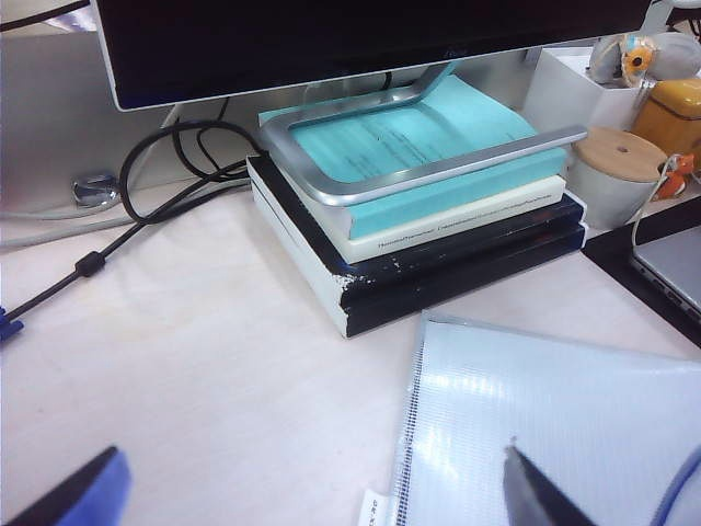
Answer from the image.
- What's the camera's distance to point (330,293)?
A. 172 millimeters B. 421 millimeters C. 269 millimeters
- B.
- Check: point (92,258) nearer than 900 millimeters to camera?
A. No B. Yes
- B.
- Is point (535,423) nearer than 510 millimeters to the camera or not?
A. No B. Yes
- B.
- How far does point (65,430) lie from the point of view of this shot?
A. 84 millimeters B. 42 millimeters C. 169 millimeters D. 339 millimeters
- D.
- What depth does the camera see point (549,184) at?
A. 108 millimeters B. 500 millimeters C. 233 millimeters
- B.
- Which is the far one, point (458,118) or point (585,454)?
A. point (585,454) B. point (458,118)
- B.
- Let me check the distance from point (549,184) to point (330,293).
A. 252 millimeters B. 163 millimeters C. 390 millimeters
- A.
